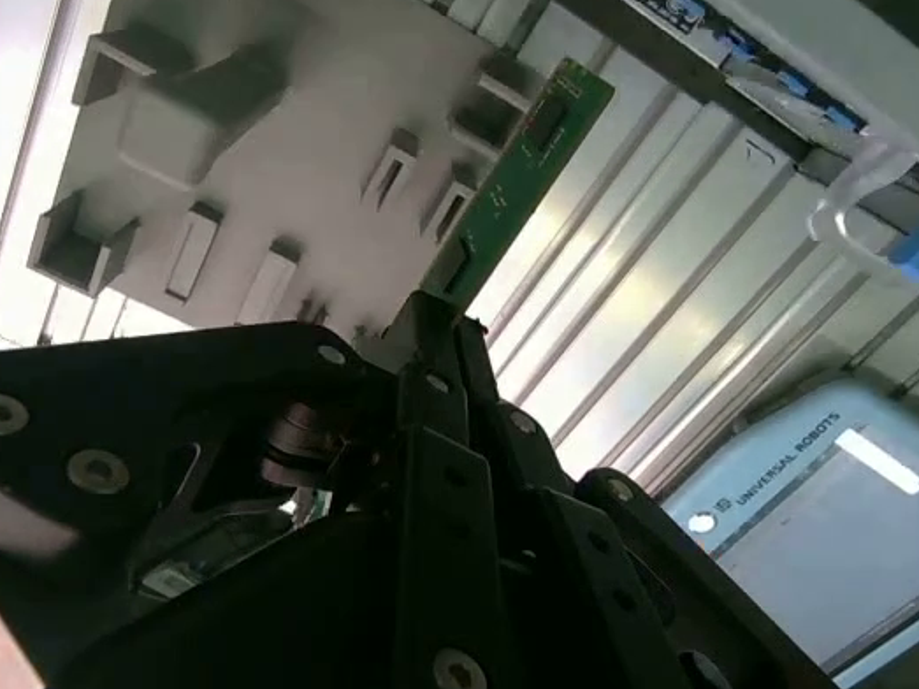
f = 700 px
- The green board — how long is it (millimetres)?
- 62 millimetres.
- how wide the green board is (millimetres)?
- 14 millimetres.
